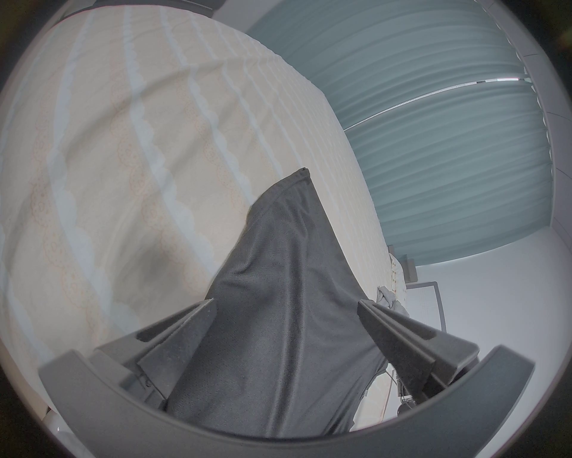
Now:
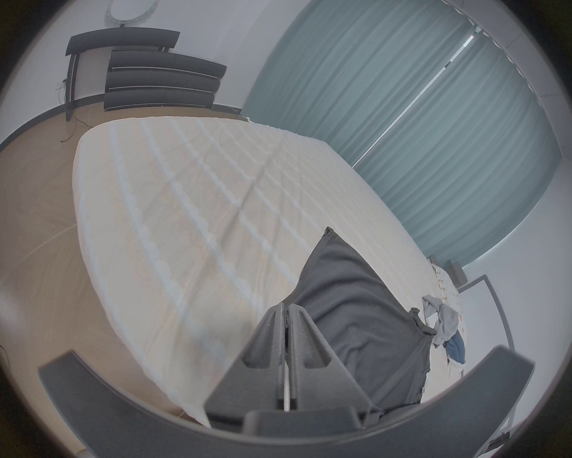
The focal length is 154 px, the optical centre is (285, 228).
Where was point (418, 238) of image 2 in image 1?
[383, 224]
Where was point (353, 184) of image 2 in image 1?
[340, 144]
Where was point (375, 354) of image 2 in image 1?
[318, 364]
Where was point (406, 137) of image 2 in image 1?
[410, 123]
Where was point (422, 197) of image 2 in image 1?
[402, 187]
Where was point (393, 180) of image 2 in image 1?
[381, 159]
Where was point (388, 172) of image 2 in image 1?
[378, 149]
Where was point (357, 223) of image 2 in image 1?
[333, 183]
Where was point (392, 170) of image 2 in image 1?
[383, 148]
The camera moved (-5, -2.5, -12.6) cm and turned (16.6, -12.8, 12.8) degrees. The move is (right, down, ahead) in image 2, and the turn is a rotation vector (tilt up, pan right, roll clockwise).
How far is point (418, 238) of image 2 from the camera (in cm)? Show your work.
Match in image 1: (383, 224)
Lens distortion: too large to triangulate
Estimated depth ≈ 131.5 cm
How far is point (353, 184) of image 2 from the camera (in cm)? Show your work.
Match in image 1: (340, 144)
Lens distortion: too large to triangulate
Estimated depth ≈ 82.9 cm
